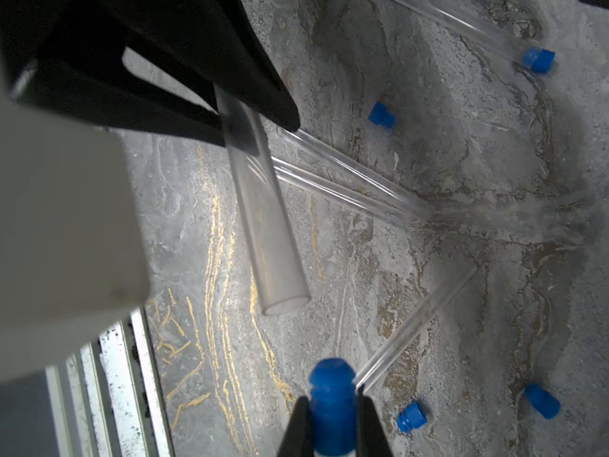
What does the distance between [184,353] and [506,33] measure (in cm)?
37.7

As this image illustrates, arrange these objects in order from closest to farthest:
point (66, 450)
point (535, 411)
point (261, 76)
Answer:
point (261, 76)
point (535, 411)
point (66, 450)

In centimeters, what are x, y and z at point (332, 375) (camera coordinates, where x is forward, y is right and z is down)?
(8.7, 0.8, 3.9)

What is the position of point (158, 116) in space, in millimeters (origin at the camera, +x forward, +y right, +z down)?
(119, -50, -36)

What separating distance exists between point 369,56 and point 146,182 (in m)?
0.22

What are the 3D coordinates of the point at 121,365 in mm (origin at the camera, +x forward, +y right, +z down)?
(274, -148, 106)

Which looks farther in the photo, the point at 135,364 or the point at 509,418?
the point at 135,364

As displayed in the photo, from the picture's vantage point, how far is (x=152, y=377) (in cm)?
27.0

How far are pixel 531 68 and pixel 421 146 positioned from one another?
0.12 meters

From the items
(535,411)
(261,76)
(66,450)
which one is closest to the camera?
(261,76)

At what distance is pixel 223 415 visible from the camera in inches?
10.10

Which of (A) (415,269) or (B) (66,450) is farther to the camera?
(B) (66,450)

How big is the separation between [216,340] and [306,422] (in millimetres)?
202

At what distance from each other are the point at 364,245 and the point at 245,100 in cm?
16.5

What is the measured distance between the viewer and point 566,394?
21.6 centimetres

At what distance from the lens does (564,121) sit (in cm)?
24.3

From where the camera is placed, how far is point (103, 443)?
26.7 centimetres

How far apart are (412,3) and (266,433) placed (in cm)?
36.6

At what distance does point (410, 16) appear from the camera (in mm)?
276

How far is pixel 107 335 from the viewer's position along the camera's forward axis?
0.28 m

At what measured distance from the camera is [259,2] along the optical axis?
299mm

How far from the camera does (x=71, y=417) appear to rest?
0.895 feet

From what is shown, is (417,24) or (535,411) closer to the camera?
(535,411)
